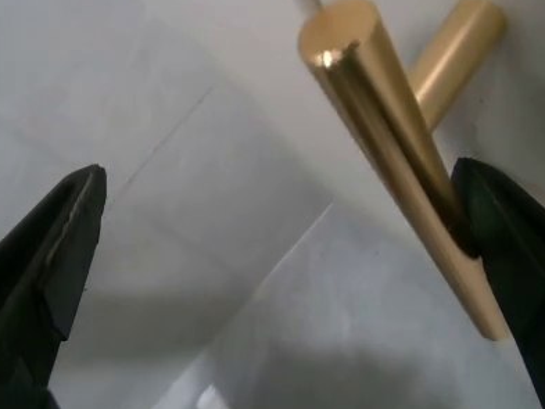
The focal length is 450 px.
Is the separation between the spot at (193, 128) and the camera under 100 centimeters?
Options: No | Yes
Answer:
Yes
